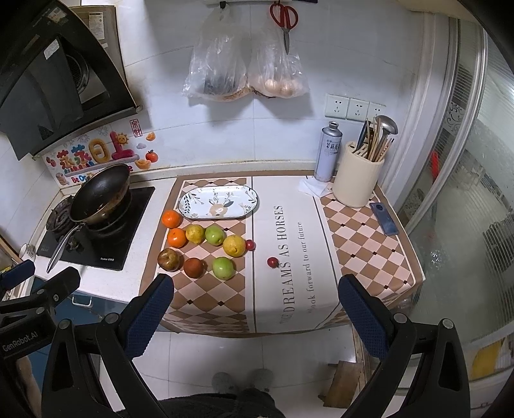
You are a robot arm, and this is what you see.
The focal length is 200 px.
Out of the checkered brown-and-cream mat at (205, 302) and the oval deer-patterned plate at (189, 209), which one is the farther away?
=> The oval deer-patterned plate.
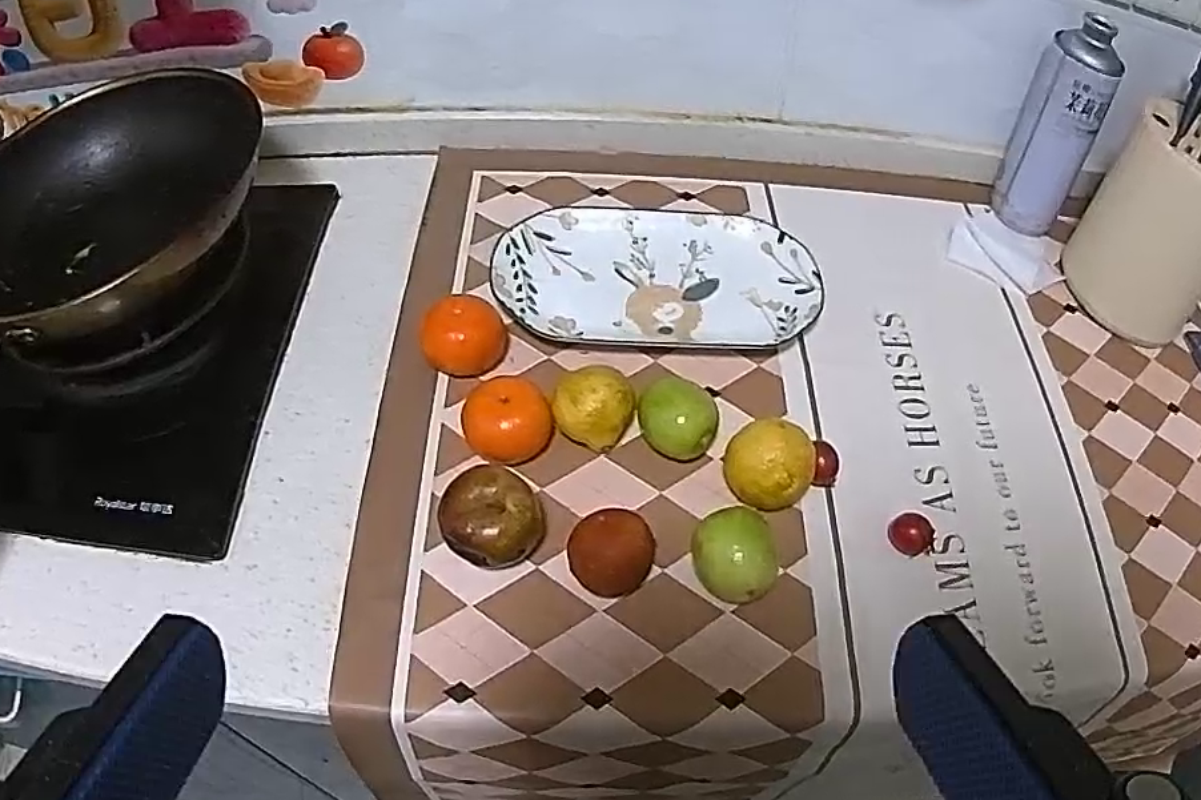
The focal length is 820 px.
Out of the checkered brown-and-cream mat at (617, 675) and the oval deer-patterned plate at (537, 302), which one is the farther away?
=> The oval deer-patterned plate.
